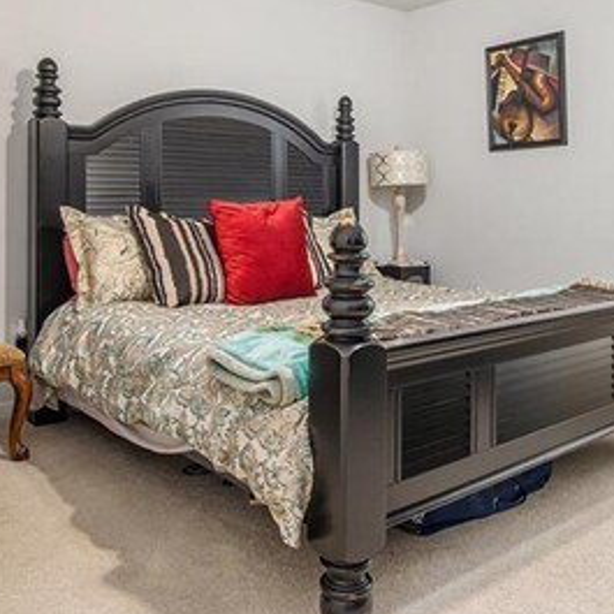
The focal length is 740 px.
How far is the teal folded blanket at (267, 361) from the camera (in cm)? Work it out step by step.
Endpoints: (208, 365), (309, 365)
Physical span ≈ 28.5 cm
Apparent span = 309 - 208 = 101 px
Depth = focal length × physical span / apparent span = 740 × 28.5 / 101 = 208.8 cm
